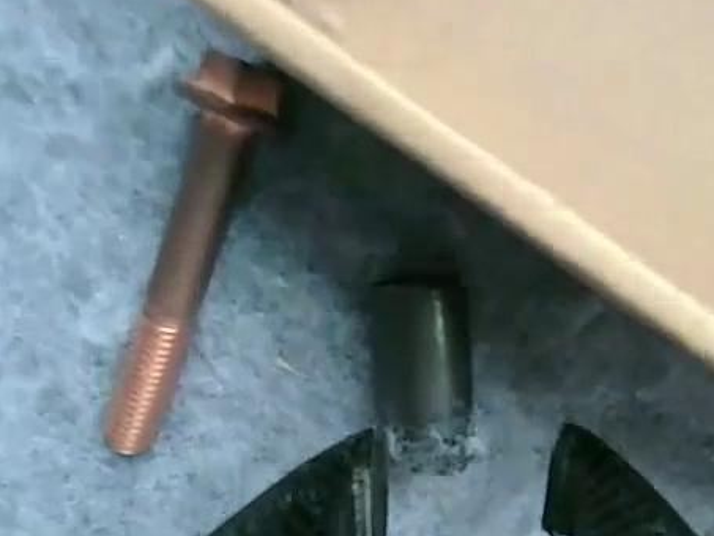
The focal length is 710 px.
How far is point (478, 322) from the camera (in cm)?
13.6
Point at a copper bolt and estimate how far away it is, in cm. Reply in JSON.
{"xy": [235, 95], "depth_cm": 11.5}
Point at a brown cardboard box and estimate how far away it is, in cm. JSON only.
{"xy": [691, 111], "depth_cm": 12.9}
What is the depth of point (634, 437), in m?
0.14
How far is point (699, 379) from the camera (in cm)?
13.9
